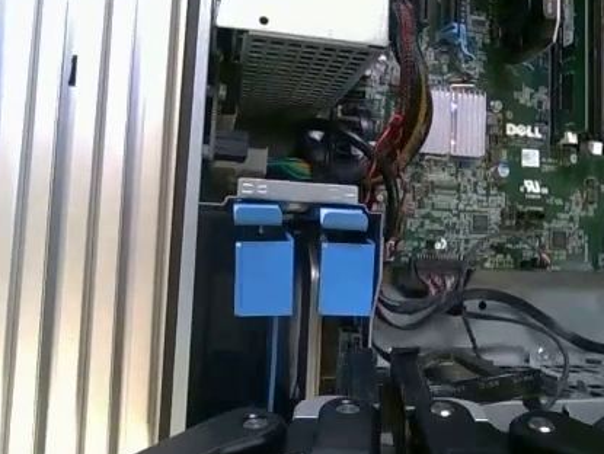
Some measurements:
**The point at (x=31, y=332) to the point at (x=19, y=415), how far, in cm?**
4.5 cm

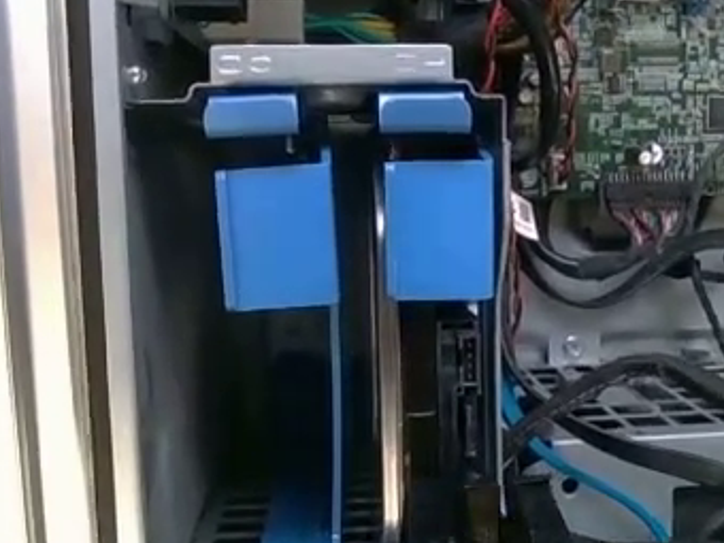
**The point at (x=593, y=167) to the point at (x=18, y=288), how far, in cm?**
20.7 cm

